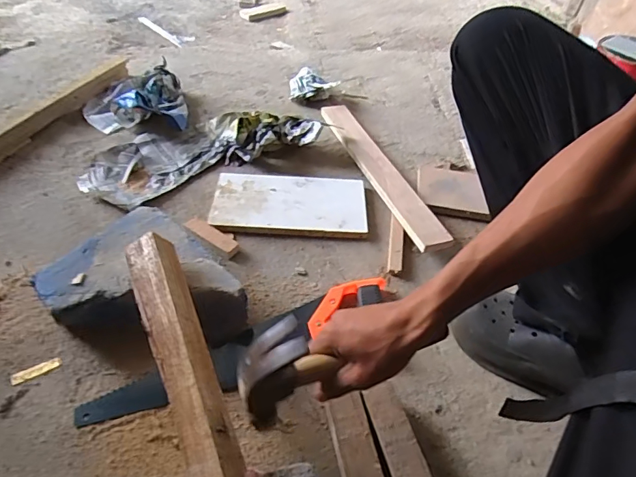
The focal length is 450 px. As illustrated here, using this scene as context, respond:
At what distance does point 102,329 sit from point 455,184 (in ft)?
2.107

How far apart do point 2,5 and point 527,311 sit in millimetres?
1648

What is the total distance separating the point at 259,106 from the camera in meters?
1.044

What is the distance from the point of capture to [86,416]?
21.42 inches

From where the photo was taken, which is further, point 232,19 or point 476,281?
point 232,19

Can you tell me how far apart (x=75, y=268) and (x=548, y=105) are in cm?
61.0

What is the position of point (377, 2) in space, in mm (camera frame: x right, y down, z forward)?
(213, -845, 1597)

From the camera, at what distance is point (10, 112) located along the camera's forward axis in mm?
942

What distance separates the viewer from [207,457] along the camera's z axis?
40.6 cm

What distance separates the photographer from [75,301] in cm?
56.7

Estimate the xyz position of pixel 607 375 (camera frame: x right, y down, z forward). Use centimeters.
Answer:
(21.7, 10.3, 33.5)

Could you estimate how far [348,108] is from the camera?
1.043 m

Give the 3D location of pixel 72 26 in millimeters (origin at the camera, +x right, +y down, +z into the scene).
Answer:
(-714, -617, 1299)

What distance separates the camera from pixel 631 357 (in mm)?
327

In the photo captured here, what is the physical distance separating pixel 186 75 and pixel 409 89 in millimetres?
551

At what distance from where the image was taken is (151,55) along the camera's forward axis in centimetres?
114.6

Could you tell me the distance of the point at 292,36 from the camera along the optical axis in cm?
136.9

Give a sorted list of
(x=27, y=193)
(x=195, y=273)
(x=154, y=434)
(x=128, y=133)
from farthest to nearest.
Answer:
(x=128, y=133), (x=27, y=193), (x=195, y=273), (x=154, y=434)

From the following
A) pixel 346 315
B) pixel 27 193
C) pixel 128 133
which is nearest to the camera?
pixel 346 315

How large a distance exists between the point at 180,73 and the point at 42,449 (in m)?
0.852

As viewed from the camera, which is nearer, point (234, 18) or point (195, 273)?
point (195, 273)

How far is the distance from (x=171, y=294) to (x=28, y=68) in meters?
0.886
